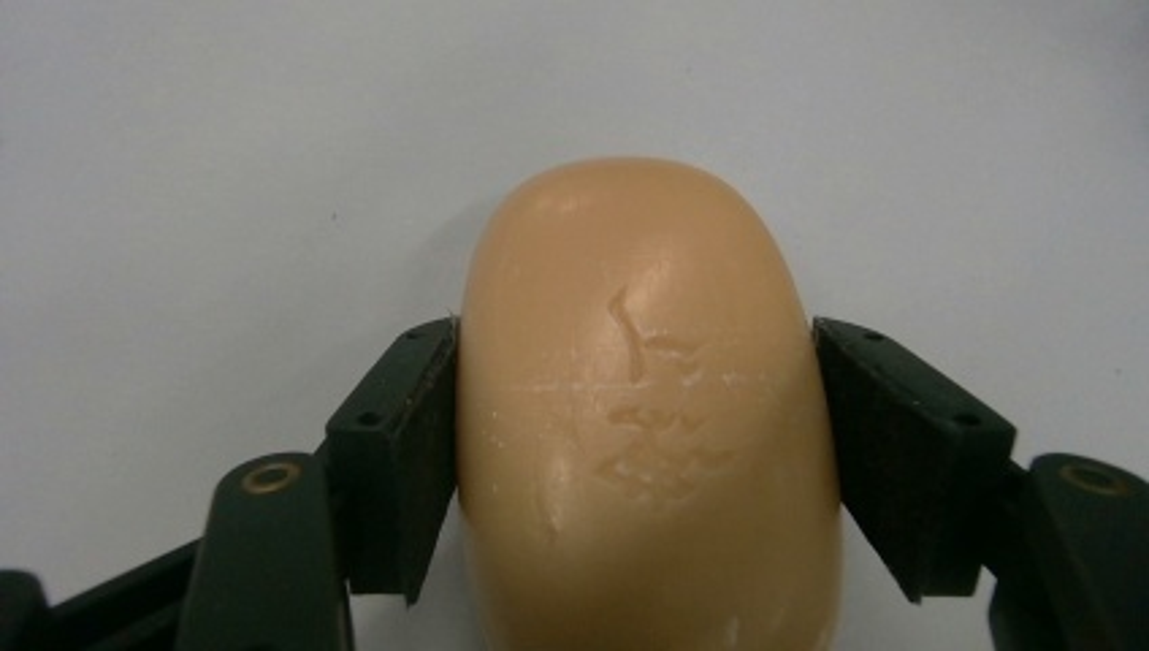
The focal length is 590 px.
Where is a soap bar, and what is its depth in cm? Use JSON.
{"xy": [649, 478], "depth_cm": 7.4}
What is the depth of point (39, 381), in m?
0.114
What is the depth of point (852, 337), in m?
0.087
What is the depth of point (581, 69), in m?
0.146
